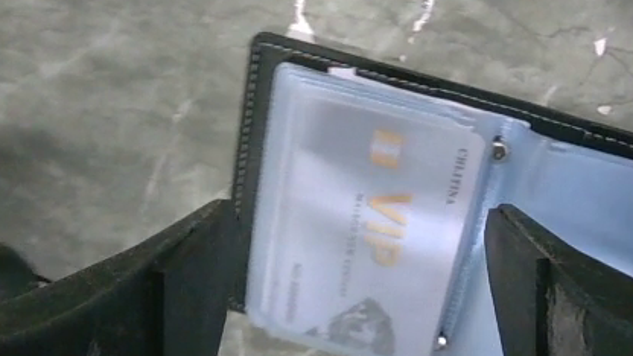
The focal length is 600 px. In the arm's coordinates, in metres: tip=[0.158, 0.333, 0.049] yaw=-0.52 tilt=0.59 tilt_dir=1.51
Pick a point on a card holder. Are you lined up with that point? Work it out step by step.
Card holder: pixel (375, 166)
Where the gripper would land: (400, 170)
Gap right in the picture ≈ -0.007 m
Gap up in the picture ≈ 0.000 m
Picture right, in the arm's axes = (cos(yaw), sin(yaw)) = (cos(-0.52), sin(-0.52)) = (0.868, -0.497)
Picture up, in the arm's axes = (-sin(yaw), cos(yaw)) = (0.497, 0.868)
Move = gap right × picture right + gap up × picture up = -0.007 × (0.868, -0.497) + 0.000 × (0.497, 0.868) = (-0.006, 0.003) m
Target = tip + move = (0.158, 0.333) + (-0.006, 0.003) = (0.152, 0.336) m
Distance to move = √((-0.006)² + 0.003²) = 0.007 m
Lined up (within 0.02 m)? 0.007 < 0.02, so yes
